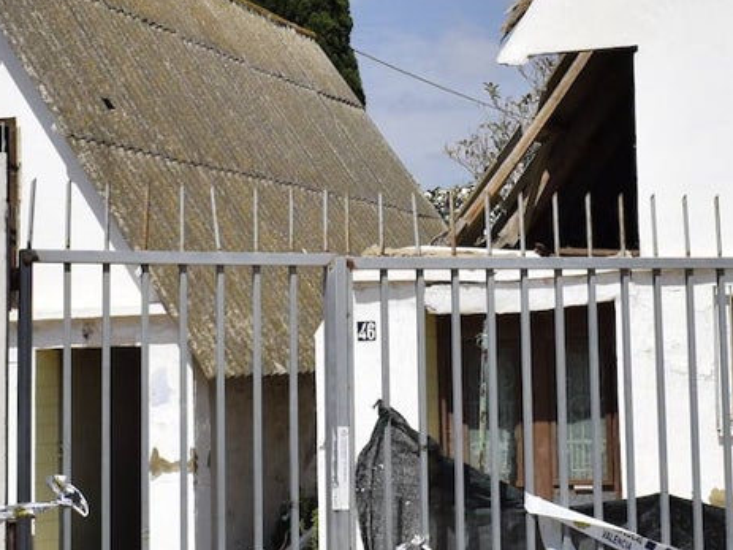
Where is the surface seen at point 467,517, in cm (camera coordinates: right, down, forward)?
(61, 146, 1005)

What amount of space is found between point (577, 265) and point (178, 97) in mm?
11312

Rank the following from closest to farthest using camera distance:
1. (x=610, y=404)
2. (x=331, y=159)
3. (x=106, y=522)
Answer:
1. (x=106, y=522)
2. (x=610, y=404)
3. (x=331, y=159)

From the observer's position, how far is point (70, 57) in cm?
1550

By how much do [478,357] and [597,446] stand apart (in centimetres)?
674

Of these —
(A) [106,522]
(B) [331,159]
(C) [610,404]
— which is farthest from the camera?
(B) [331,159]

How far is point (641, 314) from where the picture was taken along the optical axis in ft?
42.5

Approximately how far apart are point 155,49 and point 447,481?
9329 millimetres

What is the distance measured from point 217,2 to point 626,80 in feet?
25.8

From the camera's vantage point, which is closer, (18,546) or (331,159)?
(18,546)

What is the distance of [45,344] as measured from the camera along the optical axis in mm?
14519

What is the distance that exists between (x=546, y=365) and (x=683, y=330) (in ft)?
6.59

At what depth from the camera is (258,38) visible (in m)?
22.7

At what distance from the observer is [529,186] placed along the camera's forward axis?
1623 centimetres

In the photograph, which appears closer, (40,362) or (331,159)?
(40,362)

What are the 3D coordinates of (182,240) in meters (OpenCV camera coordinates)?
(-0.75, -0.14, 6.70)

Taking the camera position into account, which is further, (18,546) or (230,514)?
(230,514)

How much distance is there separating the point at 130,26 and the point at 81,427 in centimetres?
452

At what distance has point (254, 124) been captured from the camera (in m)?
19.4

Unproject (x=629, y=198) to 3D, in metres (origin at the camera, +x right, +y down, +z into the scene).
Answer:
(2.61, -0.76, 16.31)

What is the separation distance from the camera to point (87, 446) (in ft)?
54.7

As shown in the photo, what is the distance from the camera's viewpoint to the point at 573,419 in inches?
571

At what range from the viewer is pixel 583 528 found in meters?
7.12
